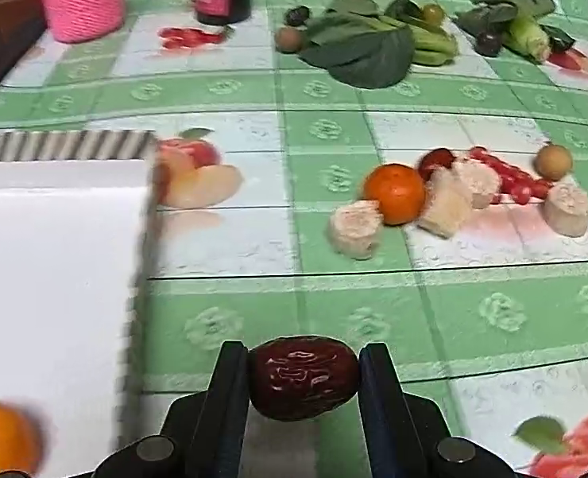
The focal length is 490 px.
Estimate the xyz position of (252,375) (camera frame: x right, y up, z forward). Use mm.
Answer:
(-10, -32, 114)

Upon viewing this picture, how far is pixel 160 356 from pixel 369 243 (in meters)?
0.11

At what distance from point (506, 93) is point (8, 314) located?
387mm

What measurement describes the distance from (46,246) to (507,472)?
233 millimetres

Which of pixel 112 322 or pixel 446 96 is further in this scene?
pixel 446 96

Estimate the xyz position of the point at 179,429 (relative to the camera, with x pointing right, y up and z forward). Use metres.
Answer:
(-0.023, -0.037, 0.090)

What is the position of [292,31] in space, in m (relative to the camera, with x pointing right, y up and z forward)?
(-0.001, 0.172, 0.382)

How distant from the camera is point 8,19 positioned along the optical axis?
3.583 ft

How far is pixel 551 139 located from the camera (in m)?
0.33

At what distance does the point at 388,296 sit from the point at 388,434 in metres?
0.15

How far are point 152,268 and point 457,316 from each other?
5.84 inches

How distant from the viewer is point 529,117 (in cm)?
34.5

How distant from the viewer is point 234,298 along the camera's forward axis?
0.22 meters

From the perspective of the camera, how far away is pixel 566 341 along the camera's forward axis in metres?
0.21

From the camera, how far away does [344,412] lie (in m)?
0.18

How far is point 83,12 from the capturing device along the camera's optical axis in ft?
1.29

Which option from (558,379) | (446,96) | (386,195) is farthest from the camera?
(446,96)

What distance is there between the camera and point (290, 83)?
358mm

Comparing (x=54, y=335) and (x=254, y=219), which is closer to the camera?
(x=54, y=335)

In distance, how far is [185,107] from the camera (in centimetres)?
33.1

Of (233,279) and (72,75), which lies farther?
(72,75)

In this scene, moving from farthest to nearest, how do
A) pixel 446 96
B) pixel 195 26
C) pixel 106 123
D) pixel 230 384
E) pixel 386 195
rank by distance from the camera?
pixel 195 26
pixel 446 96
pixel 106 123
pixel 386 195
pixel 230 384

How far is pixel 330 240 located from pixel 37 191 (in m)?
0.17
